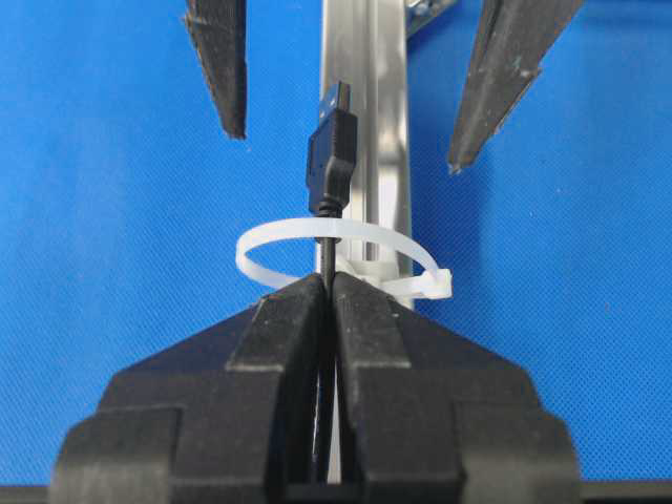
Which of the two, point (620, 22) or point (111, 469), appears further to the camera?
point (620, 22)

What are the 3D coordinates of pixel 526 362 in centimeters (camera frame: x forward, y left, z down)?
(22.2, -6.3, 3.3)

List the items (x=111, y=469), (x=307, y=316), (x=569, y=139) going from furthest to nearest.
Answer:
(x=569, y=139), (x=307, y=316), (x=111, y=469)

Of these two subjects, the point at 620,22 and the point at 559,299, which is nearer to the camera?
the point at 559,299

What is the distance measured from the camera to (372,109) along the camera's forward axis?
0.776 ft

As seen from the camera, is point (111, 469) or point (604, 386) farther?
point (604, 386)

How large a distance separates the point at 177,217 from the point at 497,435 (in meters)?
0.192

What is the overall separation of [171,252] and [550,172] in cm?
13.9

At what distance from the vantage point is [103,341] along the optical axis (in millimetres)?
227

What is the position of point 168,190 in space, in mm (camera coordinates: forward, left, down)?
(249, 59, -26)

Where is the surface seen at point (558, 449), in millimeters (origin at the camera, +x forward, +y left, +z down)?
(68, -23, 19)

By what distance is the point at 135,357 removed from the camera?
0.736ft

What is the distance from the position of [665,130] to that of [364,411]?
227mm

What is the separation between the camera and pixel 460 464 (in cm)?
6.6

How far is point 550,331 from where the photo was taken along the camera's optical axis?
0.226 meters

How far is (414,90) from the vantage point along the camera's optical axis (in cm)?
26.4

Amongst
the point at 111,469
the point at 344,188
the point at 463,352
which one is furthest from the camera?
the point at 344,188

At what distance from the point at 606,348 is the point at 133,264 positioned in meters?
0.162

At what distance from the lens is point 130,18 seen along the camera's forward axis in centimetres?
28.0

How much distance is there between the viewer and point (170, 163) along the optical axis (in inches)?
9.96

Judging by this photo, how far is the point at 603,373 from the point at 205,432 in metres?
0.182

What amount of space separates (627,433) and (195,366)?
0.173 meters

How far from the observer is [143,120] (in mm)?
261
